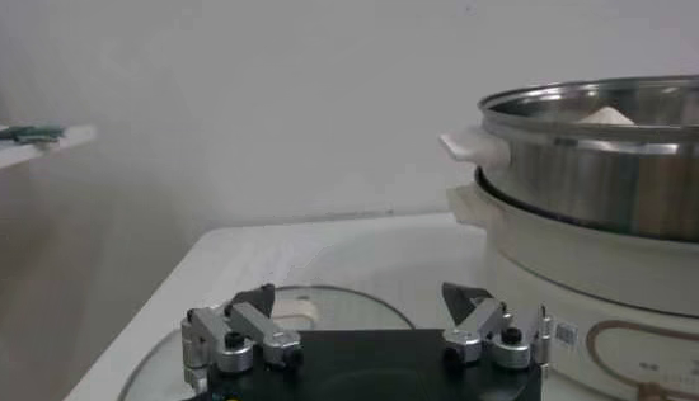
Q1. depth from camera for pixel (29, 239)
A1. 77.8cm

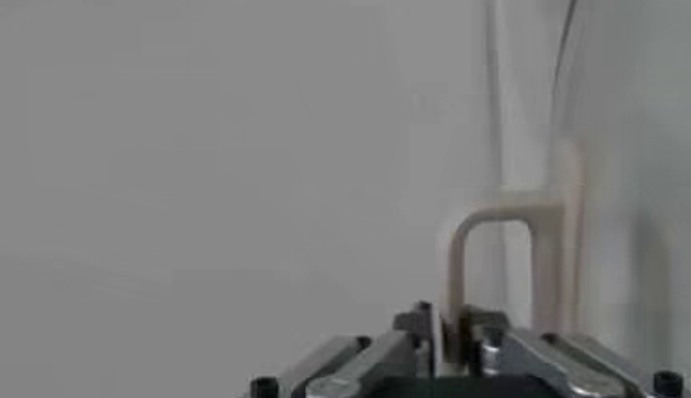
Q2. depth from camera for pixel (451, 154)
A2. 57.4cm

